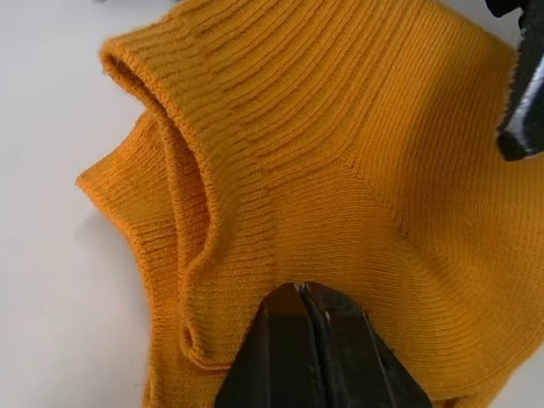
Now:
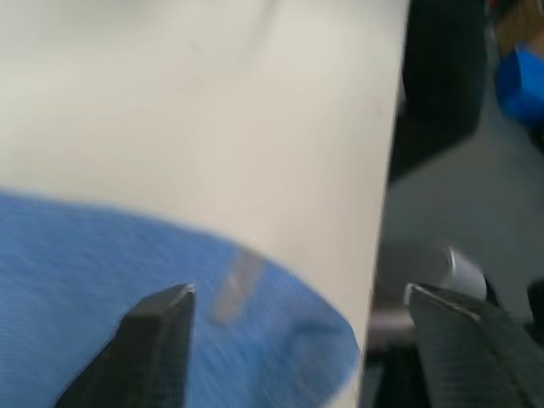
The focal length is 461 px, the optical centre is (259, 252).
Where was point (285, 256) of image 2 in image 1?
out of view
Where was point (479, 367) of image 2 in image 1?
on the gripper
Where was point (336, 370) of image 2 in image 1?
out of view
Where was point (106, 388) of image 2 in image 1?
on the gripper
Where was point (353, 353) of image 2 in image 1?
out of view
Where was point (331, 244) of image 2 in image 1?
out of view
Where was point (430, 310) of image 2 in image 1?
on the gripper
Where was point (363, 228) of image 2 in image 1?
out of view
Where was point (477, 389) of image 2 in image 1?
on the gripper
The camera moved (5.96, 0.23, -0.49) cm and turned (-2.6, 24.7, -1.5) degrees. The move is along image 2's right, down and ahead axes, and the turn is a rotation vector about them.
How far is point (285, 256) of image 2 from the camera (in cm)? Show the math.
Match in image 1: out of view, so can't triangulate
Depth ~ 15.6 cm
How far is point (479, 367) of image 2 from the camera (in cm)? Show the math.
Match in image 1: it moves with the camera, so can't triangulate
Depth ~ 6.9 cm
